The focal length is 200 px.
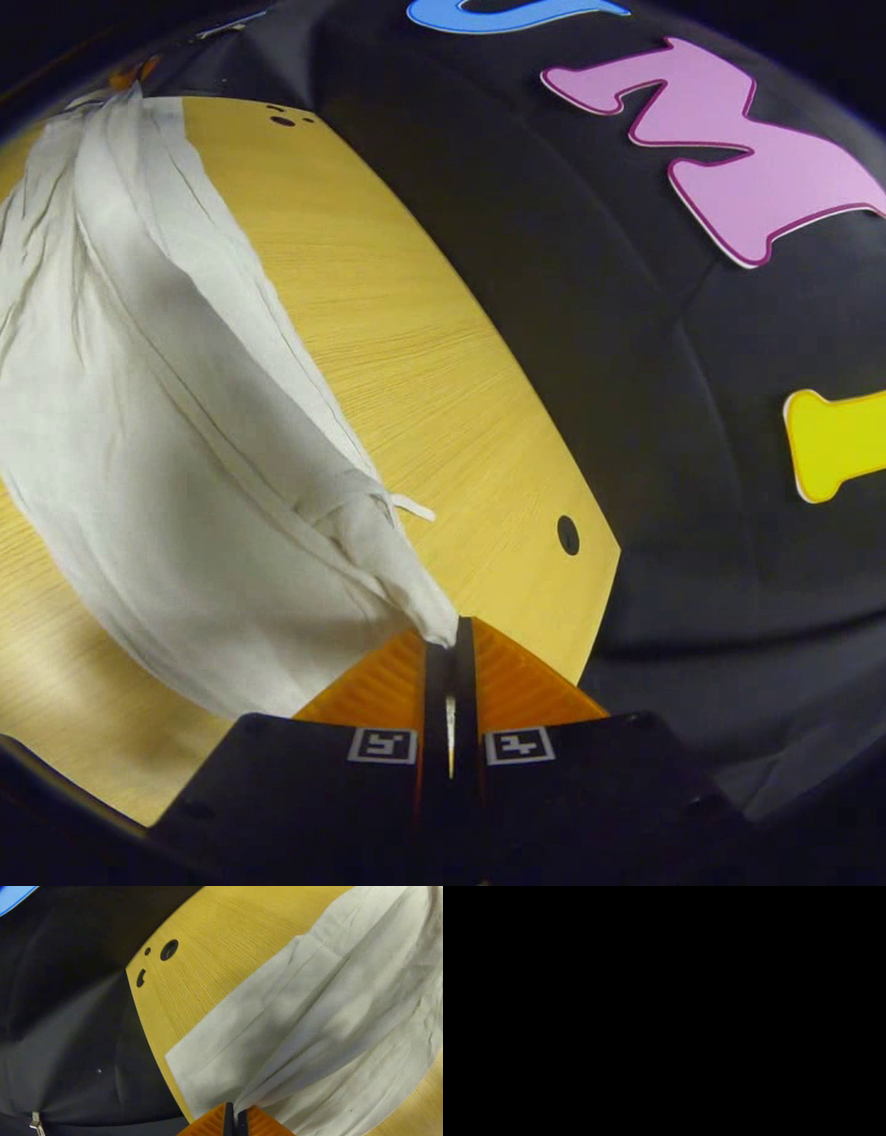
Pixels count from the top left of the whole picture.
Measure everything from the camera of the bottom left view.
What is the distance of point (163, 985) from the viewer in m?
0.370

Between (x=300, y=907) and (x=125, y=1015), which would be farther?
(x=125, y=1015)

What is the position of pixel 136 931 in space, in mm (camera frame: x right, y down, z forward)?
(-224, -237, 430)

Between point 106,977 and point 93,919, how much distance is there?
217mm

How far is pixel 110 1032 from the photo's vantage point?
1.571 ft

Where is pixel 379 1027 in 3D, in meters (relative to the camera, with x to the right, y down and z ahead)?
(0.147, 0.015, 0.134)

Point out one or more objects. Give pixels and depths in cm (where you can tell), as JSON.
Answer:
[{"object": "wooden table", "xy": [224, 910], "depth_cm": 34.7}, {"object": "black booth wall", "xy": [51, 1030]}]

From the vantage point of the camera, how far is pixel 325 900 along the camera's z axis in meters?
0.228

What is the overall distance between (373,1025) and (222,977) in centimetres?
21.7

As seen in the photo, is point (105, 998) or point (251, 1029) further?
point (105, 998)

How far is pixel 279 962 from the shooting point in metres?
0.232

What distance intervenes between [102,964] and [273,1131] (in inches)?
21.28

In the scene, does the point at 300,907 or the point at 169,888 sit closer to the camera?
the point at 300,907

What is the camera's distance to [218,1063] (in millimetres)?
231

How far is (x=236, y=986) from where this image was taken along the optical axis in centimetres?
26.0

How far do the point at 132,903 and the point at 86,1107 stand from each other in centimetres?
60.5

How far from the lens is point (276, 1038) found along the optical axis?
19.7 cm

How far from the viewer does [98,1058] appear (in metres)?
0.443
